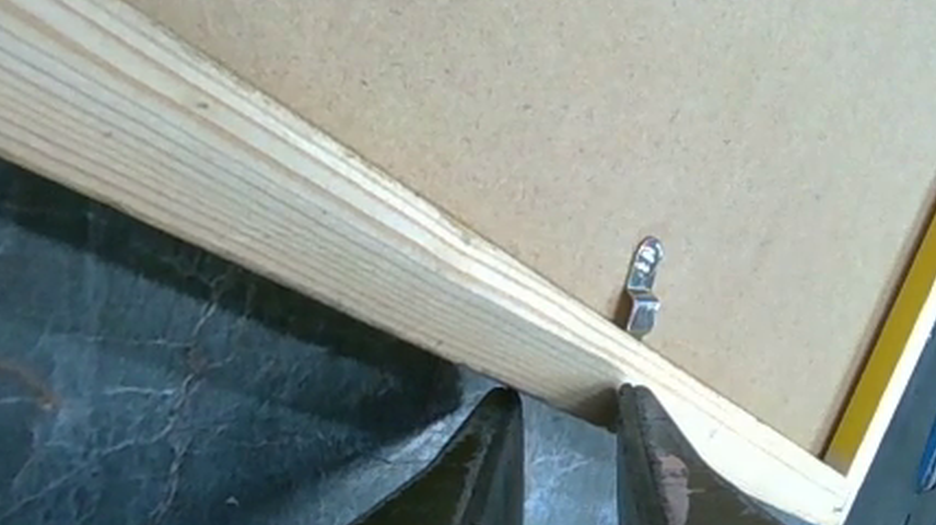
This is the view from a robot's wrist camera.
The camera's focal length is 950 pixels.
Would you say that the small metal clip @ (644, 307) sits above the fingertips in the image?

yes

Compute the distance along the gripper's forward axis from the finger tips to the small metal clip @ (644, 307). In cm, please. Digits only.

2.2

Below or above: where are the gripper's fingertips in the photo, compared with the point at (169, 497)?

above

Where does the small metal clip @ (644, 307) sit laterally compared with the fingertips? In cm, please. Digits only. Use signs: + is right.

+1.3

